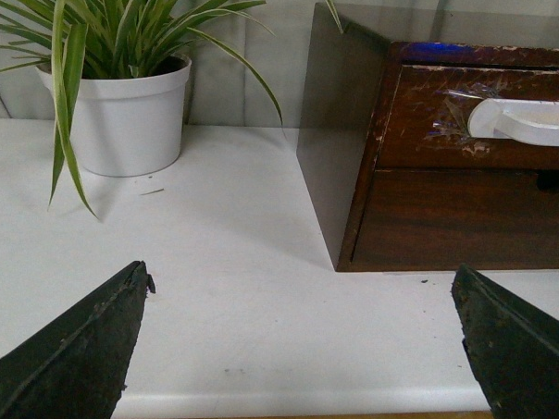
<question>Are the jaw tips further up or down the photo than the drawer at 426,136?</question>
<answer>down</answer>
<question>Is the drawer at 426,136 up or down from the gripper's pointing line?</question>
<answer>down</answer>
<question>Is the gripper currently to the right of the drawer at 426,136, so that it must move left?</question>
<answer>nope</answer>
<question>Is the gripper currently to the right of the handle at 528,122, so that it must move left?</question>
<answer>nope</answer>
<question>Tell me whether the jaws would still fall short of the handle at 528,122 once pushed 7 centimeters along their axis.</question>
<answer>yep</answer>
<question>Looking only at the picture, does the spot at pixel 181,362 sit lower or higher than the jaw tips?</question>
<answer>lower</answer>
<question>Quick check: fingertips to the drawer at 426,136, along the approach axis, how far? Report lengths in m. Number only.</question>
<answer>0.186</answer>
